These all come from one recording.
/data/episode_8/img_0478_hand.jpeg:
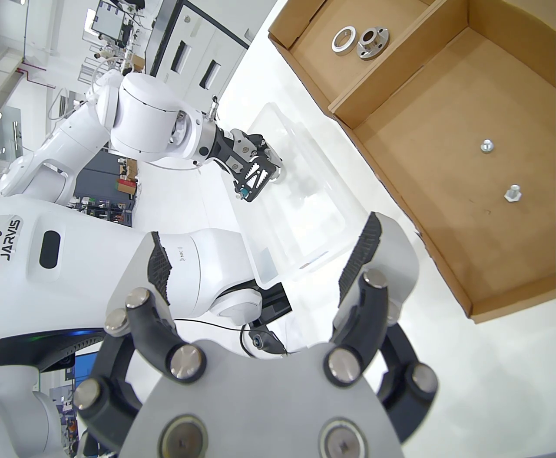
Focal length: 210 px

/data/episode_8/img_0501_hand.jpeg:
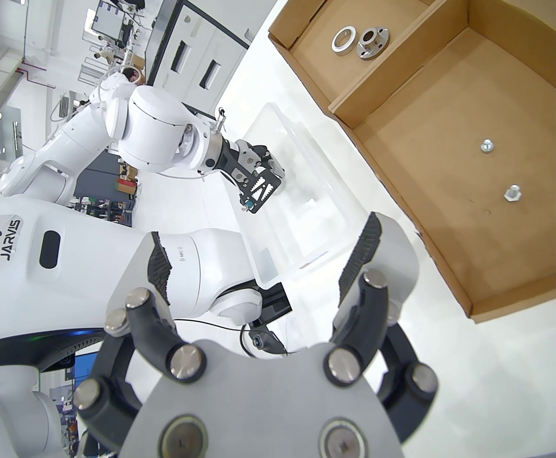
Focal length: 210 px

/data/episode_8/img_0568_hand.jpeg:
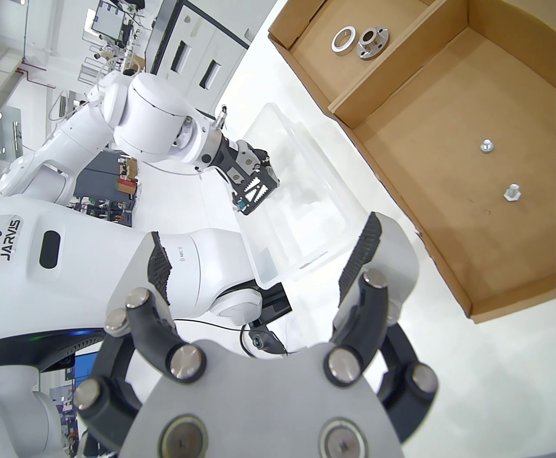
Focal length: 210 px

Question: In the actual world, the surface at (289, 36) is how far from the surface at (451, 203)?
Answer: 50.0 centimeters

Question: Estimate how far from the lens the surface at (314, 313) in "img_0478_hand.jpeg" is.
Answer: 38.9 centimeters

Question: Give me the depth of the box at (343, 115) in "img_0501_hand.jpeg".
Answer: 32.3 centimeters

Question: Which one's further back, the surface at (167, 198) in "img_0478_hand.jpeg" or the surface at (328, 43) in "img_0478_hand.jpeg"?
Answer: the surface at (167, 198) in "img_0478_hand.jpeg"

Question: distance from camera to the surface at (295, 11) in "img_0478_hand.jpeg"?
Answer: 43.1 centimeters

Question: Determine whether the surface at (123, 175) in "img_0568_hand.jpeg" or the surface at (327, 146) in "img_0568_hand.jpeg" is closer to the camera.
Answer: the surface at (327, 146) in "img_0568_hand.jpeg"

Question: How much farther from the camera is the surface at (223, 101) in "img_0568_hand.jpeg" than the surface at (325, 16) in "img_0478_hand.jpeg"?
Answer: 28.7 centimeters

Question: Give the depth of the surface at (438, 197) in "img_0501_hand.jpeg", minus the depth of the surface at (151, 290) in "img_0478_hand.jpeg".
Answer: 17.9 centimeters

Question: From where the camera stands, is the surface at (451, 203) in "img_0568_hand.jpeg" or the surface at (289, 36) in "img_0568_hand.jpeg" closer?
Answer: the surface at (451, 203) in "img_0568_hand.jpeg"

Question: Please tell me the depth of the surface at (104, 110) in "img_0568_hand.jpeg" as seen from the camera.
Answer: 25.8 centimeters

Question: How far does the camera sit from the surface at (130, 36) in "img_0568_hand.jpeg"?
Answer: 386.8 centimeters

